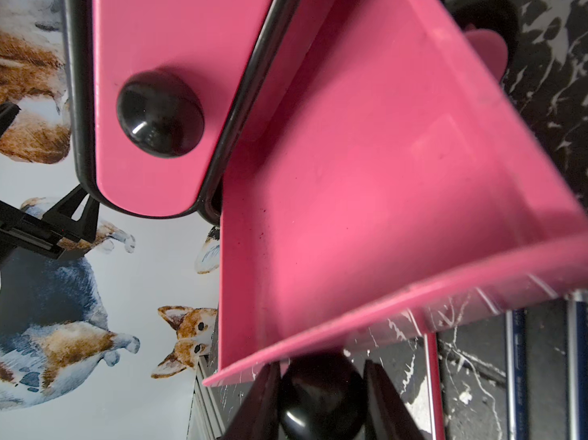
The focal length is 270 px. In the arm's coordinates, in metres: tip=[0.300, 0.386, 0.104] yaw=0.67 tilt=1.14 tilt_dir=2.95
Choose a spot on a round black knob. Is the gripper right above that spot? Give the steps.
Round black knob: pixel (321, 408)
Where the gripper would land: (464, 356)
Offset right in the picture ≈ 0.015 m (as if seen from straight overhead; perspective puts the point's pixel left of the landing spot)
Offset up in the picture ≈ -0.003 m
Picture right, in the arm's axes = (cos(yaw), sin(yaw)) = (cos(0.67), sin(0.67)) = (0.784, 0.621)
Picture up, in the arm's axes = (-sin(yaw), cos(yaw)) = (-0.621, 0.784)
Move = offset right × picture right + offset up × picture up = 0.015 × (0.784, 0.621) + (-0.003) × (-0.621, 0.784) = (0.014, 0.007) m
Target = tip + move = (0.300, 0.386) + (0.014, 0.007) = (0.314, 0.393) m
Distance to move = √(0.014² + 0.007²) = 0.016 m
Lined up (within 0.02 m)? 0.016 < 0.02, so yes
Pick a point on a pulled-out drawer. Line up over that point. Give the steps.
Pulled-out drawer: pixel (366, 167)
Where the gripper would land: (464, 356)
Offset right in the picture ≈ 0.011 m (as if seen from straight overhead; perspective puts the point's pixel left of the landing spot)
Offset up in the picture ≈ 0.077 m
Picture right, in the arm's axes = (cos(yaw), sin(yaw)) = (cos(0.67), sin(0.67)) = (0.784, 0.621)
Picture up, in the arm's axes = (-sin(yaw), cos(yaw)) = (-0.621, 0.784)
Move = offset right × picture right + offset up × picture up = 0.011 × (0.784, 0.621) + 0.077 × (-0.621, 0.784) = (-0.039, 0.067) m
Target = tip + move = (0.300, 0.386) + (-0.039, 0.067) = (0.261, 0.453) m
Distance to move = √((-0.039)² + 0.067²) = 0.078 m
Lined up to begin with (within 0.02 m)? 0.078 ≥ 0.02, so no
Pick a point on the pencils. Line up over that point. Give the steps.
Pencils: pixel (575, 375)
Where the gripper would land: (464, 356)
Offset right in the picture ≈ 0.046 m
Offset up in the picture ≈ -0.002 m
Picture right, in the arm's axes = (cos(yaw), sin(yaw)) = (cos(0.67), sin(0.67)) = (0.784, 0.621)
Picture up, in the arm's axes = (-sin(yaw), cos(yaw)) = (-0.621, 0.784)
Move = offset right × picture right + offset up × picture up = 0.046 × (0.784, 0.621) + (-0.002) × (-0.621, 0.784) = (0.037, 0.027) m
Target = tip + move = (0.300, 0.386) + (0.037, 0.027) = (0.337, 0.413) m
Distance to move = √(0.037² + 0.027²) = 0.046 m
Lined up to begin with (within 0.02 m)? 0.046 ≥ 0.02, so no
